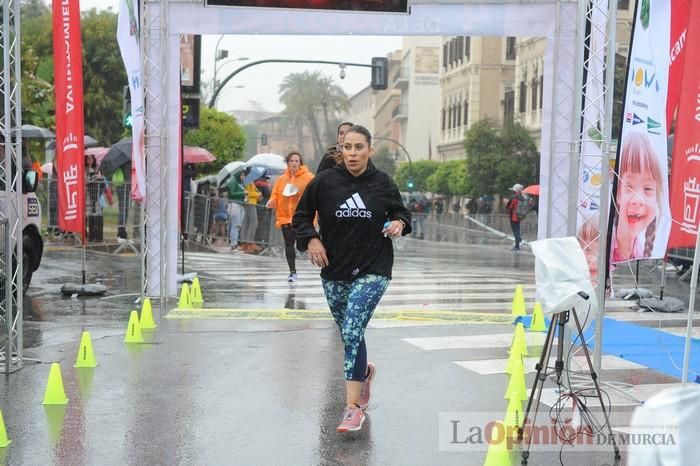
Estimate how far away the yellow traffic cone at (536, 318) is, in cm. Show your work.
Endpoints: (539, 302), (534, 331)
Physical size ~ 33.7 cm
Size in pixels = sqrt((539 - 534)**2 + (331 - 302)**2) = 29 px
Focal length ~ 970 px
Distance from the camera = focal length * physical size / size in pixels = 970 * 33.7 / 29 = 1127.2 cm
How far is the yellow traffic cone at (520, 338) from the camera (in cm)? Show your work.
Endpoints: (520, 322), (523, 356)
Physical size ~ 30.9 cm
Size in pixels = sqrt((523 - 520)**2 + (356 - 322)**2) = 34 px
Distance from the camera = focal length * physical size / size in pixels = 970 * 30.9 / 34 = 881.6 cm
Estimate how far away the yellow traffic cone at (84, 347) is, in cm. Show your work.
Endpoints: (88, 331), (81, 368)
Physical size ~ 33.4 cm
Size in pixels = sqrt((88 - 81)**2 + (368 - 331)**2) = 38 px
Distance from the camera = focal length * physical size / size in pixels = 970 * 33.4 / 38 = 852.6 cm
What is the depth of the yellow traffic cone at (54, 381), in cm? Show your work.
Endpoints: (55, 362), (54, 405)
Physical size ~ 31.4 cm
Size in pixels = sqrt((55 - 54)**2 + (405 - 362)**2) = 43 px
Distance from the camera = focal length * physical size / size in pixels = 970 * 31.4 / 43 = 708.3 cm
